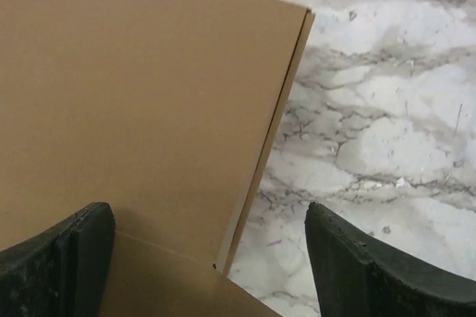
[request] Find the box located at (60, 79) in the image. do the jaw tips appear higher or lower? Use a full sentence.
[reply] In the image, the jaw tips appear lower than the box located at (60, 79).
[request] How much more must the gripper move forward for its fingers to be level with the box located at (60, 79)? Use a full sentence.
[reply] In the pointing direction, the distance still to close between the jaws and the box is 0.079 m.
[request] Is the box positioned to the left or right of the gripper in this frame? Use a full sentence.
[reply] From the hand's current position, the box is to the left.
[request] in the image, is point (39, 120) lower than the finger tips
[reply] No.
